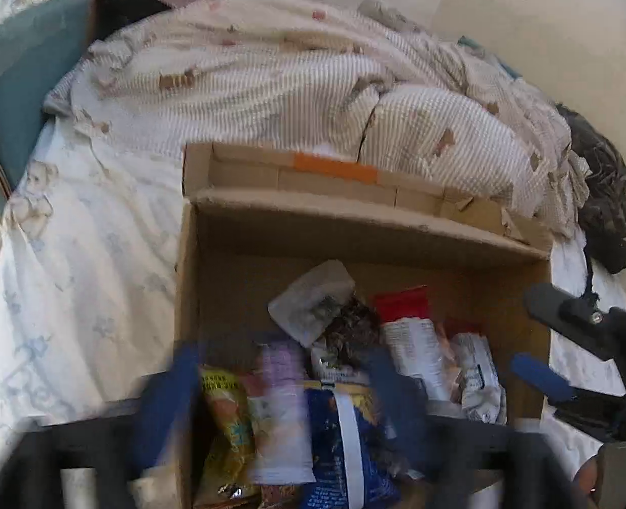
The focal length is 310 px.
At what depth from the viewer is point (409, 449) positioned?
7.1cm

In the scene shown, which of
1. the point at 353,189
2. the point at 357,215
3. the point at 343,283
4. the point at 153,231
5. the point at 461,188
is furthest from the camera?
the point at 461,188

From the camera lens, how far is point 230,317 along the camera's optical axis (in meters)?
0.225

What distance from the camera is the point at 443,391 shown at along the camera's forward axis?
195 mm

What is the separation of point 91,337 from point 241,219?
19.0 cm

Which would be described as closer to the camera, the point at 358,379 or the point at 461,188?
the point at 358,379

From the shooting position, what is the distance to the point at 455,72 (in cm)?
51.4

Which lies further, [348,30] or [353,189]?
[348,30]

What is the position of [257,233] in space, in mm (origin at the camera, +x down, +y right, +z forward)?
(-13, -33, 182)

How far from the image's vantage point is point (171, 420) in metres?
0.071

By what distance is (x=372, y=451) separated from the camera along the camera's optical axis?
0.537 feet

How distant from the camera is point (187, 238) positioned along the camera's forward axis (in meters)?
0.131

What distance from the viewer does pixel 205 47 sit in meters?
0.429

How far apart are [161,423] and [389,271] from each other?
235 mm

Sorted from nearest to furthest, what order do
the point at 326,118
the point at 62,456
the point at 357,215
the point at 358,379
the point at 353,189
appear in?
the point at 62,456
the point at 357,215
the point at 358,379
the point at 353,189
the point at 326,118

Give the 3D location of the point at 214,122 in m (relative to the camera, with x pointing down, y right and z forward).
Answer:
(-0.196, -0.140, 0.412)

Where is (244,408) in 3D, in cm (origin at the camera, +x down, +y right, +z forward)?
(8.7, -3.7, 15.8)

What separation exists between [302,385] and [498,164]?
1.297 ft

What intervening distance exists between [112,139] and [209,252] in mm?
285

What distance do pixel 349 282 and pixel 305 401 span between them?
0.353 ft

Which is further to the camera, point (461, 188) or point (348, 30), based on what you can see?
point (348, 30)

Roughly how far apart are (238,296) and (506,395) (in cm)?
26.5

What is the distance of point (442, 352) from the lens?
0.722 ft
